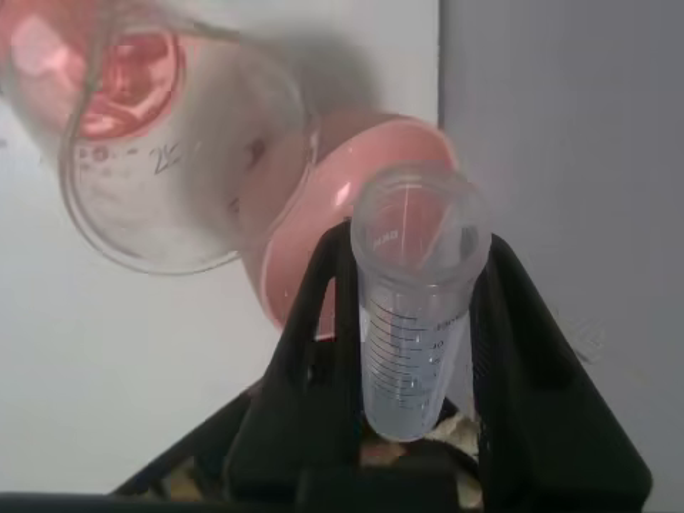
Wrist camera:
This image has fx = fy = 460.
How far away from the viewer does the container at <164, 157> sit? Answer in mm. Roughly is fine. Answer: 246 mm
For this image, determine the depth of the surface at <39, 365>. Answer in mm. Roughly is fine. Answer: 267 mm
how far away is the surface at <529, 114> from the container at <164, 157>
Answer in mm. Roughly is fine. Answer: 229 mm
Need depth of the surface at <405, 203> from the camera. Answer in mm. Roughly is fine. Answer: 117 mm
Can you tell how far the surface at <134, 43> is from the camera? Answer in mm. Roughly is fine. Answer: 207 mm
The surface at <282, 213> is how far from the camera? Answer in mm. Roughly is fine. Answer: 215 mm
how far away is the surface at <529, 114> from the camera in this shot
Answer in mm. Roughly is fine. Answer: 303 mm
